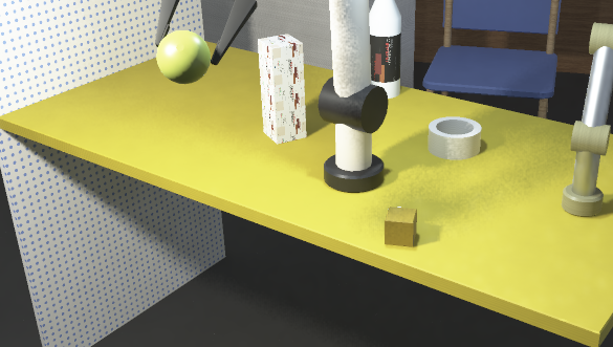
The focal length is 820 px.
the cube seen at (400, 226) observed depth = 1.3 metres.
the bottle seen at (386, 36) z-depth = 1.9 metres.
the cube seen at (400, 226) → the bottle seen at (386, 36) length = 0.7 metres.
